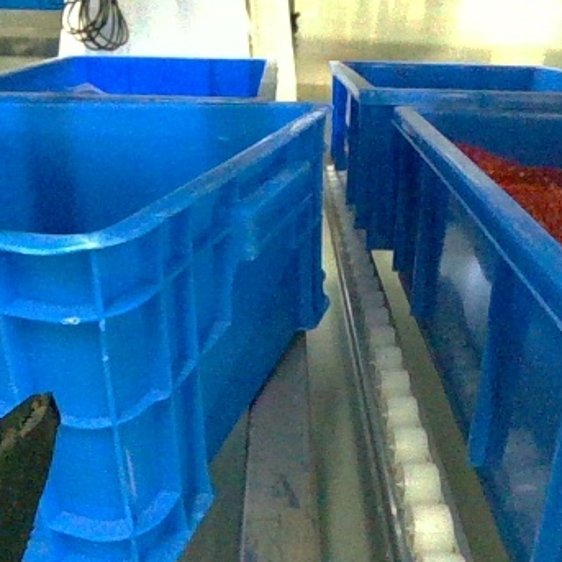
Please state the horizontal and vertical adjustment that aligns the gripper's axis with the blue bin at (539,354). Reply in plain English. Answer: Aligning the claw with the blue bin at (539,354) in the tool frame takes 11.6 centimeters right and 10.5 centimeters down.
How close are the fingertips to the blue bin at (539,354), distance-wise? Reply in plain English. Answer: Estimated at 21.9 centimeters.
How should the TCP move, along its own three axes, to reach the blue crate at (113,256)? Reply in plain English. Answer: Go 5.8 centimeters left, 4.1 centimeters down and 12.4 centimeters forward.
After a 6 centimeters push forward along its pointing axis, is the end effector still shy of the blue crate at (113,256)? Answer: Yes
